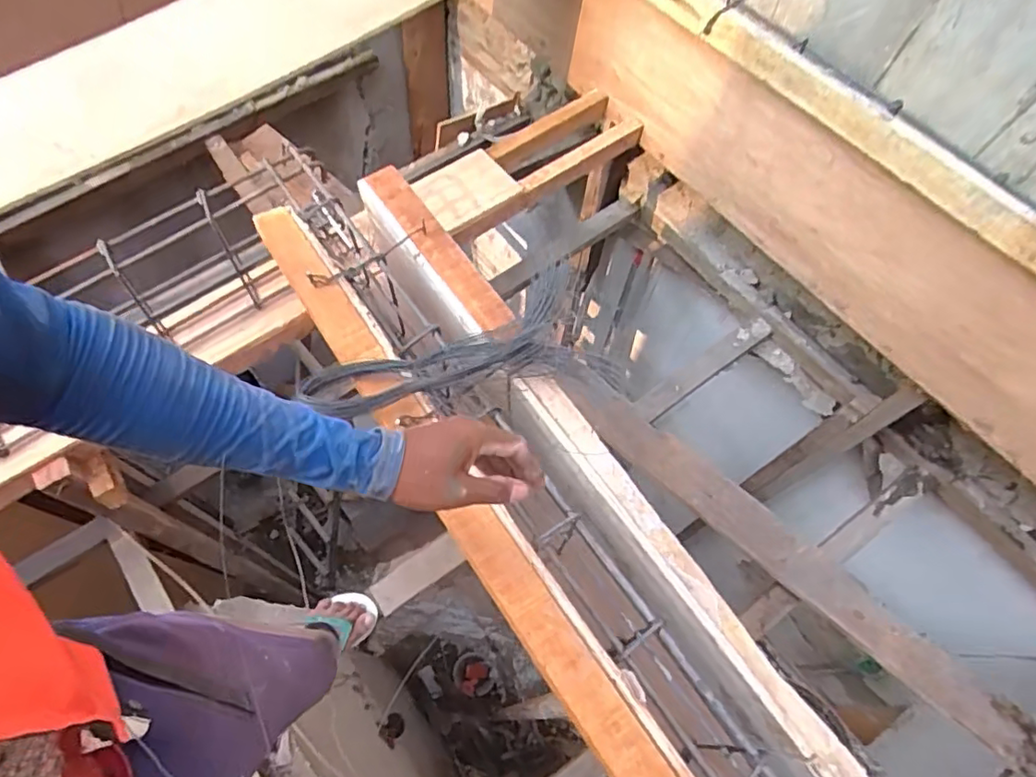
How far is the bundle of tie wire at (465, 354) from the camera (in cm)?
78.1
